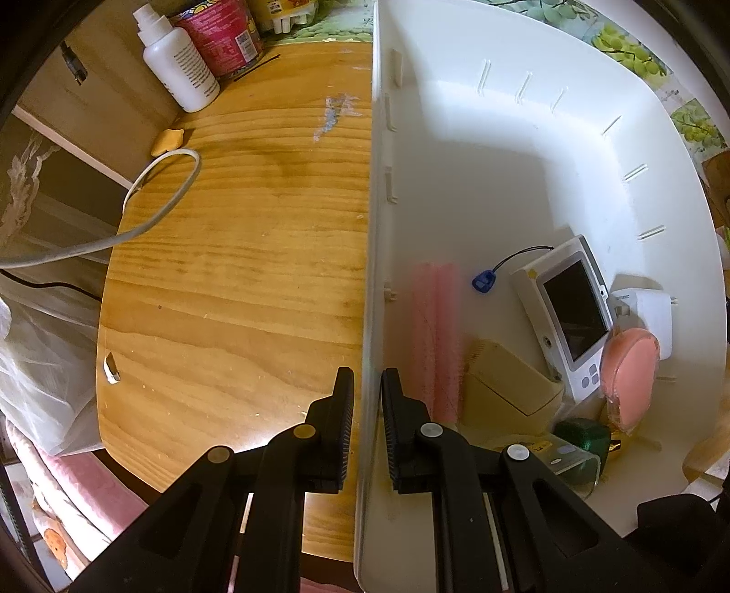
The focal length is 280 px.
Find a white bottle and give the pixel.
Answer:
(175, 63)

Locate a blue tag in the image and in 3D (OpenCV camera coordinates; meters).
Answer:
[482,281], at (0.064, -0.013, 0.144)

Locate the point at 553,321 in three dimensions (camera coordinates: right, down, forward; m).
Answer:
(0.101, 0.009, 0.126)

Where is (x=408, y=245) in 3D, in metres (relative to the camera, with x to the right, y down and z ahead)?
(0.023, -0.033, 0.150)

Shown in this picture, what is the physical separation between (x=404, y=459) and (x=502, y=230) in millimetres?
141

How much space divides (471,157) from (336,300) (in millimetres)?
132

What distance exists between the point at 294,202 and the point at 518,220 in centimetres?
14.6

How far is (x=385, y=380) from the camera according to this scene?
10.5 centimetres

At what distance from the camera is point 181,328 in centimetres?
16.6

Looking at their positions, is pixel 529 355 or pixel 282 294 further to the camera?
pixel 282 294

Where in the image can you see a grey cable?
(156,219)

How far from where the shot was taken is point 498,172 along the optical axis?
0.160 m

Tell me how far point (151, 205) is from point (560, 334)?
12.28 inches

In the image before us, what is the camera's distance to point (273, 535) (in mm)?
41

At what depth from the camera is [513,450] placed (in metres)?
0.064

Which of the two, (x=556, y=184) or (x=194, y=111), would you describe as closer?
(x=556, y=184)

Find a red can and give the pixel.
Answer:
(219, 36)

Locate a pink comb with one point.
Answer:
(435, 346)

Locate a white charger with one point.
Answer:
(650, 314)

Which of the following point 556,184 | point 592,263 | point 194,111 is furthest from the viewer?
point 194,111

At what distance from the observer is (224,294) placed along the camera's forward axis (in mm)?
167

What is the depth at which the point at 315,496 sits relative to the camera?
0.152m

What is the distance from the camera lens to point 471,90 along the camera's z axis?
0.555ft
